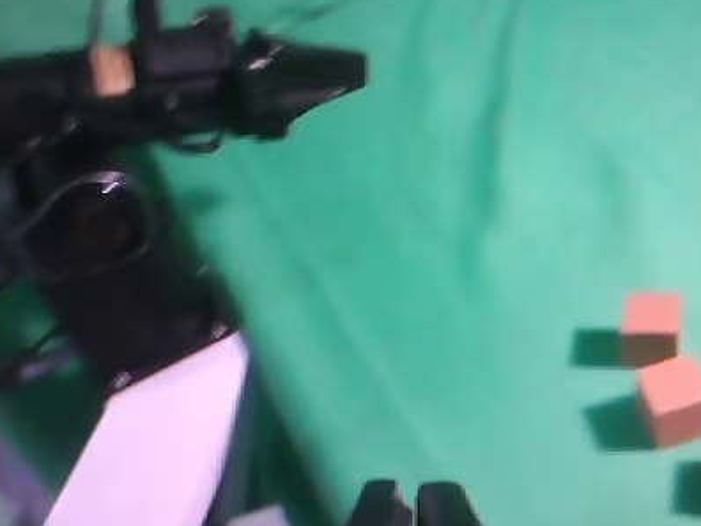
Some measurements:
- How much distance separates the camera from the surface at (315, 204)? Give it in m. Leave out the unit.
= 0.683
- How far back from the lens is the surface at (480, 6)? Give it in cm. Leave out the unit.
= 86.1
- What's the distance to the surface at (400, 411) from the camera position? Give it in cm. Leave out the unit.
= 49.9
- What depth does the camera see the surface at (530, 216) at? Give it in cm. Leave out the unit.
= 59.2
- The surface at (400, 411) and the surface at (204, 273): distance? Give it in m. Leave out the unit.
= 0.205
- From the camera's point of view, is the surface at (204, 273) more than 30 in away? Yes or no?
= no
